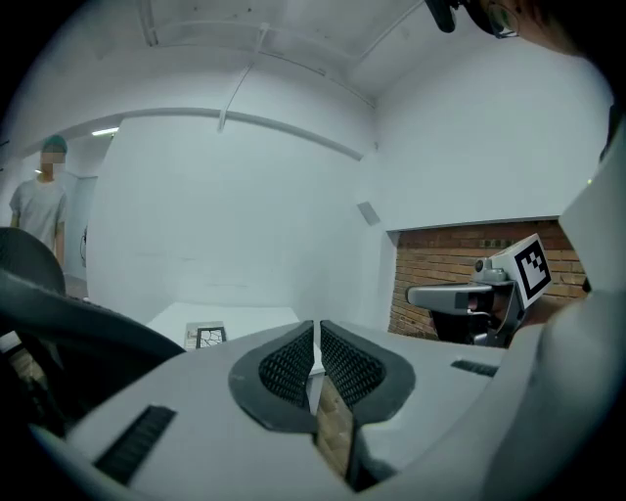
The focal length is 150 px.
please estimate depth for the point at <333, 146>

1173 mm

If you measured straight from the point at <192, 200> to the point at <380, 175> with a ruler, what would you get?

1615 mm

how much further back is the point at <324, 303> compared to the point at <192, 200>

401 mm

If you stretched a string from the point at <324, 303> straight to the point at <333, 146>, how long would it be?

1387 mm

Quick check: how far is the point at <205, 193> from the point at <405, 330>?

1839 mm

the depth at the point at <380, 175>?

1319 mm

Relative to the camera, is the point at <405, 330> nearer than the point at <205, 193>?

No

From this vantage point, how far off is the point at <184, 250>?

771 mm

